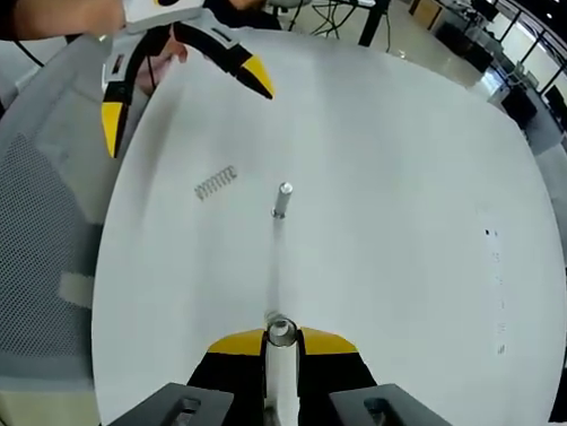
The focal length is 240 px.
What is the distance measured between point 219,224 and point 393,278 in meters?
0.209

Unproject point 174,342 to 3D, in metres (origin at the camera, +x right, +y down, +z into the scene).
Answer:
(-0.108, 0.128, 0.194)

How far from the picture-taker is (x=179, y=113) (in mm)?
309

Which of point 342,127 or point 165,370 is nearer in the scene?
point 165,370

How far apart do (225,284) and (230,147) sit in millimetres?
169

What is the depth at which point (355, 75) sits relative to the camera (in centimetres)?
41.2

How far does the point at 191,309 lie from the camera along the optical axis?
0.211 metres

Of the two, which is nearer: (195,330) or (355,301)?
(195,330)

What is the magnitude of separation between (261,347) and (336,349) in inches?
1.20

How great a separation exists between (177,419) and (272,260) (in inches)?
8.02

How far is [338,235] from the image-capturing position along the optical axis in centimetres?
26.5

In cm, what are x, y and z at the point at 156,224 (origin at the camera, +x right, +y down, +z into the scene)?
(-14.1, 1.1, 24.0)

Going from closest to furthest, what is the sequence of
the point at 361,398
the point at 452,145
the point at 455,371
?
the point at 361,398, the point at 455,371, the point at 452,145

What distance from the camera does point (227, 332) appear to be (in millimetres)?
208

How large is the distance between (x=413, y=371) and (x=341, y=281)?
0.503ft

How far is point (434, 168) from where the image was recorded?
13.33 inches

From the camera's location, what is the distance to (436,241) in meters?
0.284

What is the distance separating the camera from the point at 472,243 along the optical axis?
0.295 m

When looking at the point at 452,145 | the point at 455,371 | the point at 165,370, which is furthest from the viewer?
the point at 452,145

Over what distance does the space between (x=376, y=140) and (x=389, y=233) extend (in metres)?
0.150

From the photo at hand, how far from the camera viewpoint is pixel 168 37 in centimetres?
19.2

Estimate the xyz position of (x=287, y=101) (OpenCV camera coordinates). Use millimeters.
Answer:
(7, -174, 344)

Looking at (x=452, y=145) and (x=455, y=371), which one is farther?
(x=452, y=145)
